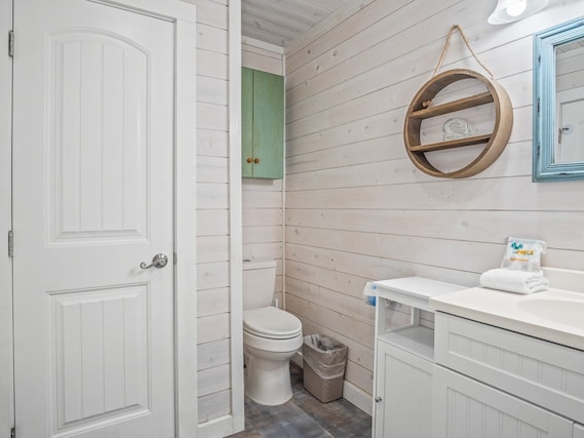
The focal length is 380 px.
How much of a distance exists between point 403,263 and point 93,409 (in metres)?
1.64

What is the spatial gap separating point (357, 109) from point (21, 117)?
66.5 inches

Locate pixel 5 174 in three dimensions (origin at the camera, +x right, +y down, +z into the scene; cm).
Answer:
(-114, -18, 154)

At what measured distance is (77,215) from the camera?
1677mm

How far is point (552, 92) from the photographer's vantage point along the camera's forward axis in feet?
4.60

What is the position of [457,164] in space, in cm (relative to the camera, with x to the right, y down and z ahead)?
(76, -25, 176)

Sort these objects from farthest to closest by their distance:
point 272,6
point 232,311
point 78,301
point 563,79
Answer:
point 272,6
point 232,311
point 78,301
point 563,79

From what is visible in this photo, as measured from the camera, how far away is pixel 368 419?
7.10 ft

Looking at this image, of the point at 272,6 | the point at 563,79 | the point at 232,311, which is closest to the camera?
the point at 563,79

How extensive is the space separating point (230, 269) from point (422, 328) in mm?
1017

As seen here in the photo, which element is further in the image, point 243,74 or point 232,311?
point 243,74

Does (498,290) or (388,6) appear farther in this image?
(388,6)

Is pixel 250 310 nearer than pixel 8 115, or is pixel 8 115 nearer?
pixel 8 115

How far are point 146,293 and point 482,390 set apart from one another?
4.74ft

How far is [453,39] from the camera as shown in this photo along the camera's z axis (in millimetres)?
1766

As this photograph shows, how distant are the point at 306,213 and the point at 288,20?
133cm

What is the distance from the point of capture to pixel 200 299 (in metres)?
1.96

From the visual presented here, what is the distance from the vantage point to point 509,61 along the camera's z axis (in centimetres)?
155

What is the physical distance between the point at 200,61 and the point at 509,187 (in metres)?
1.55

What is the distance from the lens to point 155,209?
1.82 meters

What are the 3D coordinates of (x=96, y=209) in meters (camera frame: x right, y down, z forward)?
(-0.86, -0.04, 1.71)

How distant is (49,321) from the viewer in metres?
1.64

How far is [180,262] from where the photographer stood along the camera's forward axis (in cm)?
187
